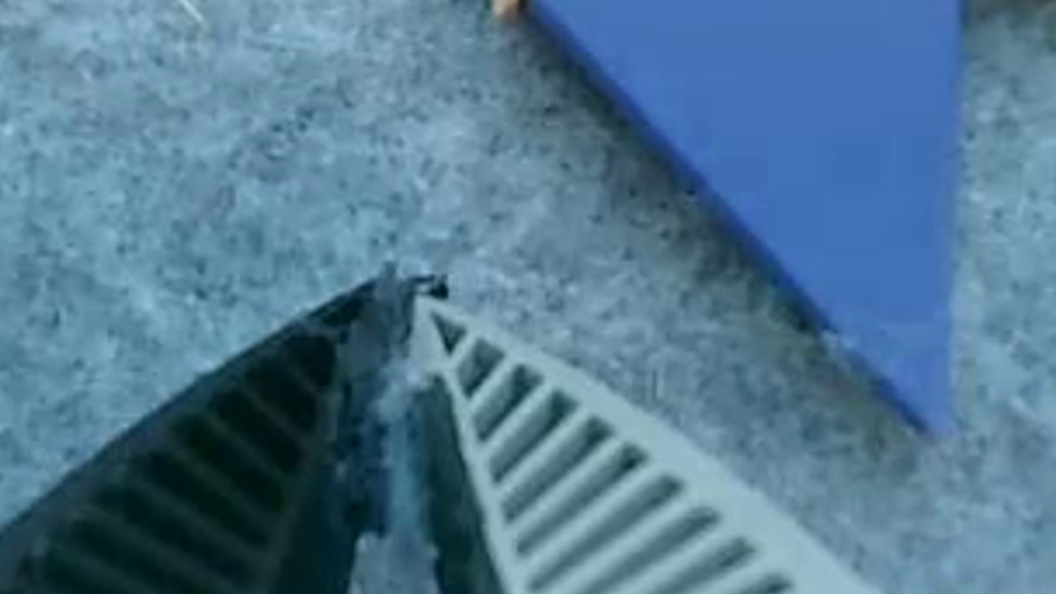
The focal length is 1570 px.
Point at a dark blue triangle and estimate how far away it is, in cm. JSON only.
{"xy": [762, 8], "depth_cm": 12.4}
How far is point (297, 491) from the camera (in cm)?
10.5
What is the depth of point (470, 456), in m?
0.11
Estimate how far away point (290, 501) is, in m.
0.10
